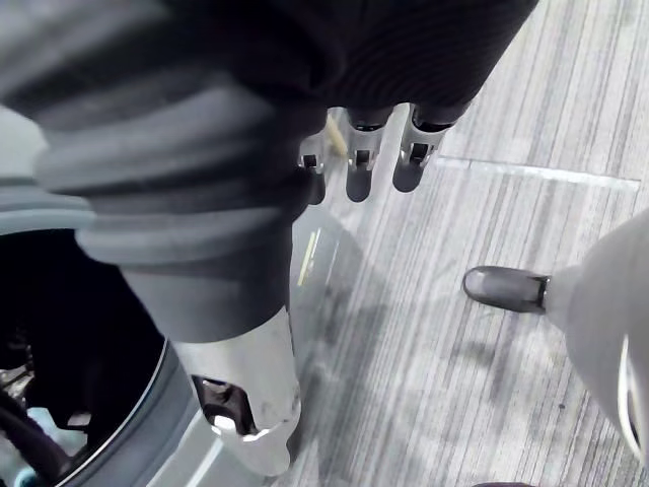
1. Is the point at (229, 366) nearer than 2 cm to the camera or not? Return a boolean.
false
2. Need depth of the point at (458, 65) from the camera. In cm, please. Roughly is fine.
7 cm
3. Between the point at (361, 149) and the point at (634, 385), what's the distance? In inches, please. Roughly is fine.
10 in
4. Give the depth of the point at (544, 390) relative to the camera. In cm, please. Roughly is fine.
47 cm
